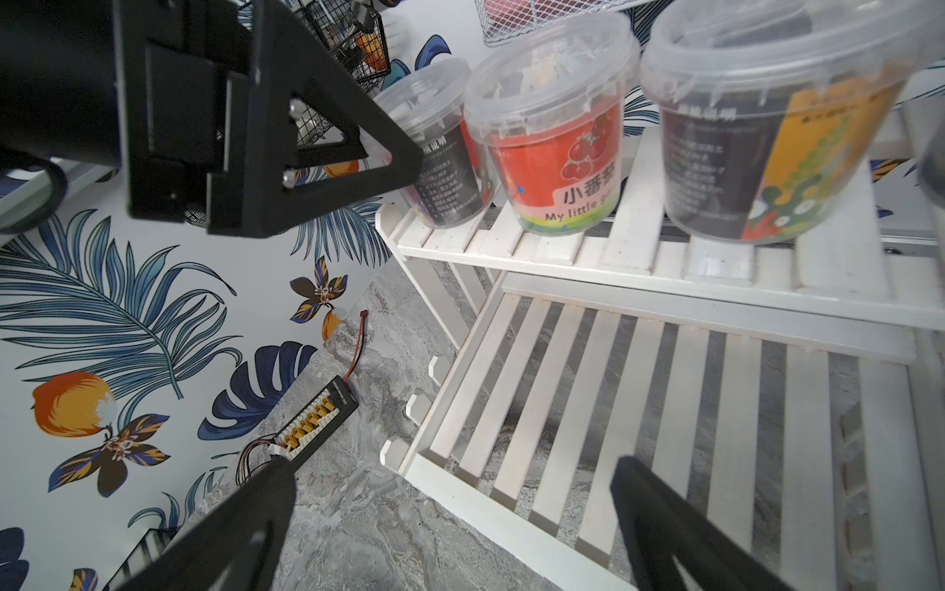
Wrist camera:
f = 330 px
[request] What depth would a depth sensor at the camera report for the dark label seen at x=448, y=198? (in metres)
[reply] 0.189 m.
[request] gripper axis vs the dark label seen at x=448, y=198: inside 0.033 m? (Y/N)
[reply] N.
